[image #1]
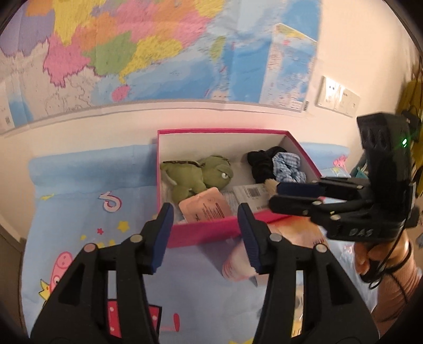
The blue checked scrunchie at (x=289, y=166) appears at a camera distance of 30 centimeters.
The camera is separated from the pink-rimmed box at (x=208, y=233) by 20 centimeters.
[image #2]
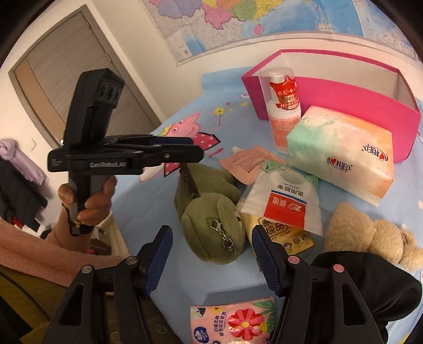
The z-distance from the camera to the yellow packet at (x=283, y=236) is 12 centimeters.
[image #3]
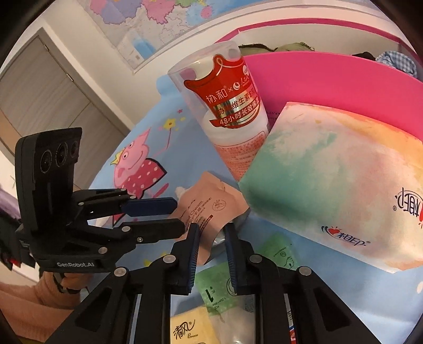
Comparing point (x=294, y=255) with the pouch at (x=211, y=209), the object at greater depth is the pouch at (x=211, y=209).
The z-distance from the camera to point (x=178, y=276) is 7 centimeters.
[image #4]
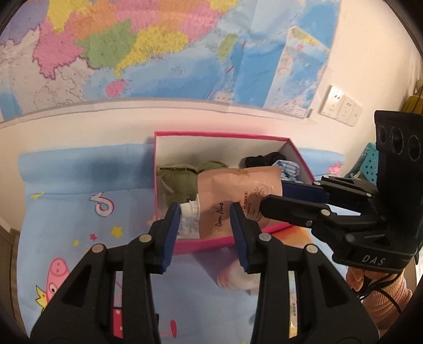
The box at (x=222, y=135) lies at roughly 28 centimeters from the camera.
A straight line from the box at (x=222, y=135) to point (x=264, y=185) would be 18 centimeters long.
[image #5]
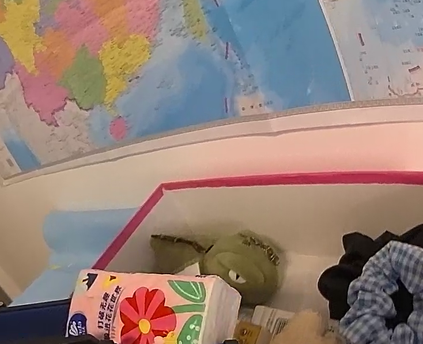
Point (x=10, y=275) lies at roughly 128 centimeters from the camera.
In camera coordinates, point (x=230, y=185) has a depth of 33 centimeters.
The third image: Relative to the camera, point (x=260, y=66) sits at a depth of 9 centimeters.
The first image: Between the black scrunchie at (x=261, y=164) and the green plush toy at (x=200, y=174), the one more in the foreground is the green plush toy.
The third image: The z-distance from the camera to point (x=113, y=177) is 29 centimeters.
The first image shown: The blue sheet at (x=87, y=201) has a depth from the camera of 26 centimeters.
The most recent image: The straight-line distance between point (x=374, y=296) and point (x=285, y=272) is 13 centimeters.
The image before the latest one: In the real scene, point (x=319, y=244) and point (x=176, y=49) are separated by 45 centimeters, point to point.
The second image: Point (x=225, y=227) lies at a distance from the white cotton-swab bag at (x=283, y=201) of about 6 centimeters.
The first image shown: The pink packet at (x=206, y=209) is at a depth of 25 centimeters.
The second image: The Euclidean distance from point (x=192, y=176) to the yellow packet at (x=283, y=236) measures 11 centimeters.
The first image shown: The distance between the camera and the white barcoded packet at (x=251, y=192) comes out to 28 centimeters.
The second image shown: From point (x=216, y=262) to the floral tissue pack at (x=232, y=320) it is 5 centimeters.
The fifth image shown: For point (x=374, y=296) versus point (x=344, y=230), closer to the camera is point (x=374, y=296).
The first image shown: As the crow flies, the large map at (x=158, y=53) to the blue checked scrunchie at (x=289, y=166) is 32 centimeters.
